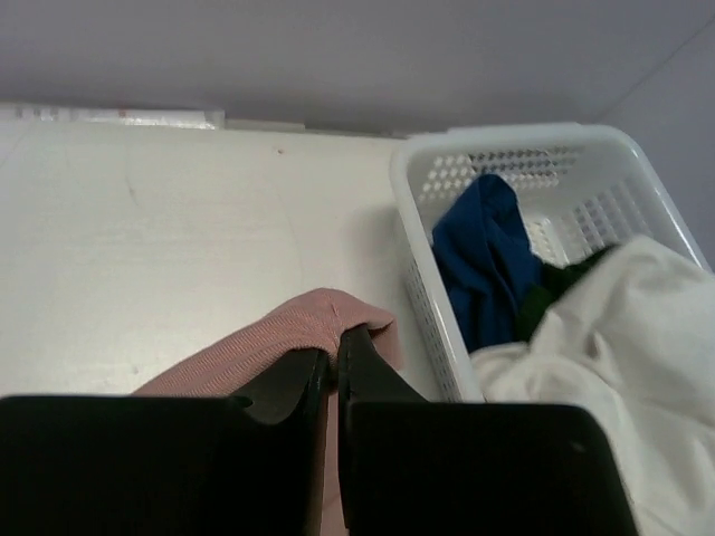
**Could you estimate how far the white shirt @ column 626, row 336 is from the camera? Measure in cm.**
About 26.0 centimetres.

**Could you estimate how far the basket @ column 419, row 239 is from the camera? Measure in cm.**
About 29.2 centimetres.

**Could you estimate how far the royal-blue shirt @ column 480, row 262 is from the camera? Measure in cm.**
About 32.1 centimetres.

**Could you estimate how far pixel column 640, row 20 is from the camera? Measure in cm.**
About 37.7 centimetres.

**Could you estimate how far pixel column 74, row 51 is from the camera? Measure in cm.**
About 32.6 centimetres.

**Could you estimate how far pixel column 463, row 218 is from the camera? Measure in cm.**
About 33.3 centimetres.

